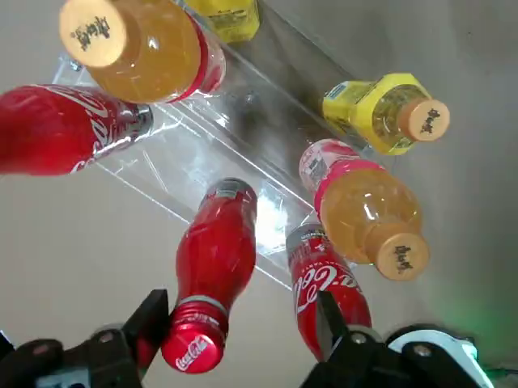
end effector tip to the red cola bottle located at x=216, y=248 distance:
3.6 cm.
